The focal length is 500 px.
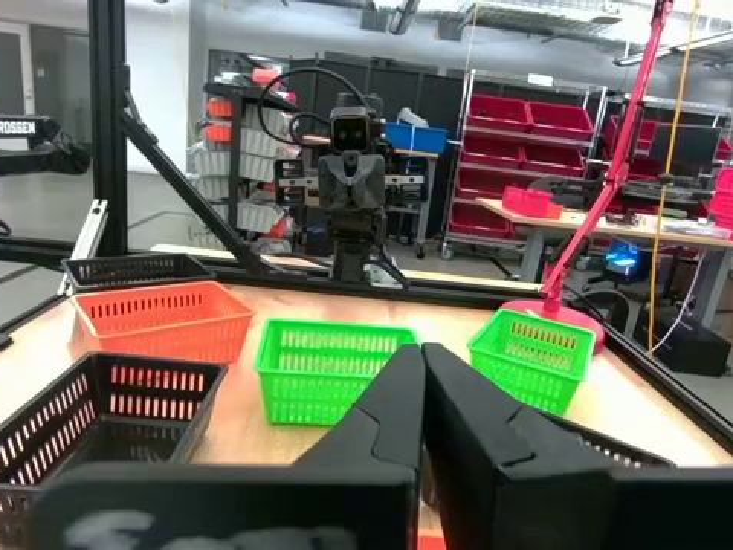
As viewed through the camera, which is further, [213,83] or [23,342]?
[213,83]

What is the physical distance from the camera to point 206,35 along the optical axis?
4.27m

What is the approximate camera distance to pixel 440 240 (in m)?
4.21

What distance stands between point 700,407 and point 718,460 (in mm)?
75

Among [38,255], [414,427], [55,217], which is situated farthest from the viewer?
[55,217]

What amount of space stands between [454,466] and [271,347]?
397 mm

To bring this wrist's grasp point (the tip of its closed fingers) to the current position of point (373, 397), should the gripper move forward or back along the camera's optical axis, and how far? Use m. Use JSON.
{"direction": "back", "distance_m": 0.031}

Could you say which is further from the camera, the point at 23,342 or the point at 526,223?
the point at 526,223

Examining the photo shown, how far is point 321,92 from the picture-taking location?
400.8 centimetres

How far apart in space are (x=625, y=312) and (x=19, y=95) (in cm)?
485.7

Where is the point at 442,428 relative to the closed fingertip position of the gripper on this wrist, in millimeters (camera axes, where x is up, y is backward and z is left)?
(-6, 25, -2)

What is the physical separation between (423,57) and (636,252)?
2.34 metres

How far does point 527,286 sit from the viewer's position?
88.9 centimetres

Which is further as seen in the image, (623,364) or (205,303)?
(623,364)

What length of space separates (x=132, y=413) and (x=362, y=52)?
435.9 cm

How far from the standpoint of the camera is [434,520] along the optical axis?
32.6 centimetres

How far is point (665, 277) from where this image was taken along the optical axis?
142.45 inches

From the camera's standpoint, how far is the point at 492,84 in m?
4.09

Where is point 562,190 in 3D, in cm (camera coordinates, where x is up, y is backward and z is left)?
(50.4, -295.5, -116.8)

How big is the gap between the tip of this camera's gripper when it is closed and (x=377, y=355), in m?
0.39

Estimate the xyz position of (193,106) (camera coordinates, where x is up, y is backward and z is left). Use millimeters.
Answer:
(1494, -4414, 1533)

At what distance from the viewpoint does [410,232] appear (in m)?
4.29

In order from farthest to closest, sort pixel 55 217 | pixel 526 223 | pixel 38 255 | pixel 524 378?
pixel 55 217
pixel 526 223
pixel 38 255
pixel 524 378

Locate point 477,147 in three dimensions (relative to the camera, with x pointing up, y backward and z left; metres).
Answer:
(1.009, -3.946, -0.877)

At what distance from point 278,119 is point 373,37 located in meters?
2.06

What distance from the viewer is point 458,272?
3.76 metres

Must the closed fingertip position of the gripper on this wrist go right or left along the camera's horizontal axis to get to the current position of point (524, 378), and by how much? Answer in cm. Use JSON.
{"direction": "right", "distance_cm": 13.6}
